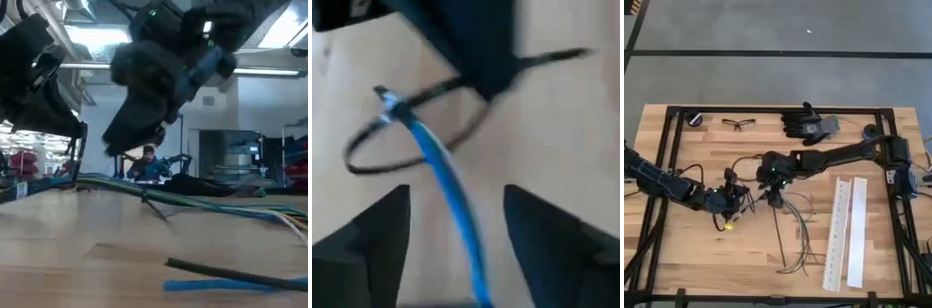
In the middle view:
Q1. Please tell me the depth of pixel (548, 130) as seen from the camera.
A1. Depth: 18.1 centimetres.

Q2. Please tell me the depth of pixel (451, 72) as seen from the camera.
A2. Depth: 20.9 centimetres.

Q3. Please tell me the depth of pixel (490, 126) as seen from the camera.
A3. Depth: 18.9 centimetres.

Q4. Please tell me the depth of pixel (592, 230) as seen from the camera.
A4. Depth: 7.4 centimetres.

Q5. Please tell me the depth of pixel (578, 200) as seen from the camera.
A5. Depth: 16.5 centimetres.

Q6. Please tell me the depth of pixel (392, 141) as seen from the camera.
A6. Depth: 19.8 centimetres.

